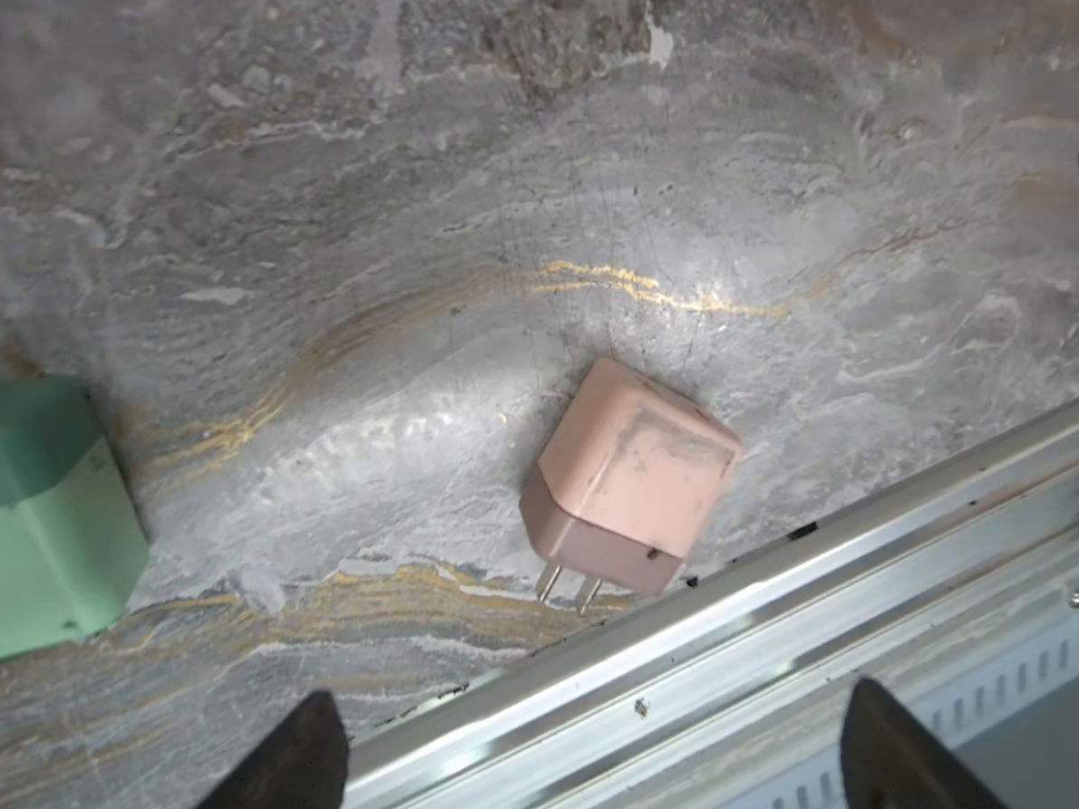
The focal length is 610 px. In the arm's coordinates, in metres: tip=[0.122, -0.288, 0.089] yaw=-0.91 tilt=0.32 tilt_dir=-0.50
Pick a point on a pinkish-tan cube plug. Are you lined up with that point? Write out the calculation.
Pinkish-tan cube plug: pixel (629, 475)
Where the gripper would land: (516, 472)
Offset right in the picture ≈ 0.023 m
Offset up in the picture ≈ 0.007 m
Picture right, in the arm's axes = (cos(yaw), sin(yaw)) = (cos(-0.91), sin(-0.91)) = (0.614, -0.790)
Picture up, in the arm's axes = (-sin(yaw), cos(yaw)) = (0.790, 0.614)
Move = offset right × picture right + offset up × picture up = 0.023 × (0.614, -0.790) + 0.007 × (0.790, 0.614) = (0.020, -0.014) m
Target = tip + move = (0.122, -0.288) + (0.020, -0.014) = (0.142, -0.302) m
Distance to move = √(0.020² + (-0.014)²) = 0.024 m
Lined up (within 0.02 m)? 0.024 ≥ 0.02, so no
